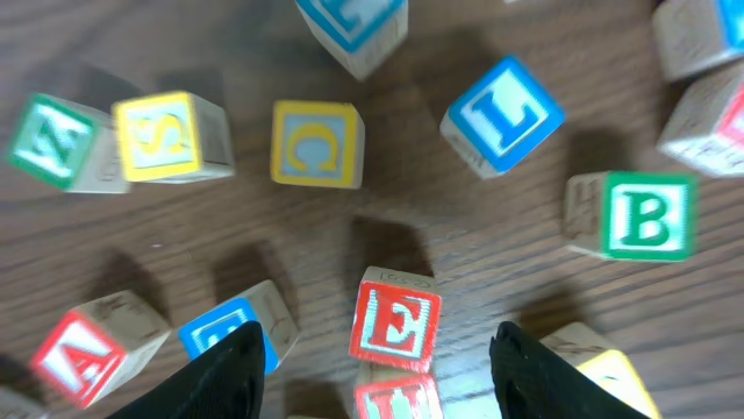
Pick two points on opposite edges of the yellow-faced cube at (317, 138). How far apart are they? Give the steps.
Real span ≈ 3.0 cm
Edges: (315, 185), (320, 102)
Span in pixels = √((320 − 315)² + (185 − 102)²) = 83 px
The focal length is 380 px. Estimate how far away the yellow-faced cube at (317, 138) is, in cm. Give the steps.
Distance = focal length × real span ÷ span in pixels = 380 × 3.0 ÷ 83 = 13.7 cm
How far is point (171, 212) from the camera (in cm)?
17.2
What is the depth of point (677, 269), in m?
0.16
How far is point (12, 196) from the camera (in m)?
0.18
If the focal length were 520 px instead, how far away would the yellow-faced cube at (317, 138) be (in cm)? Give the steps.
Distance = focal length × real span ÷ span in pixels = 520 × 3.0 ÷ 83 = 18.8 cm
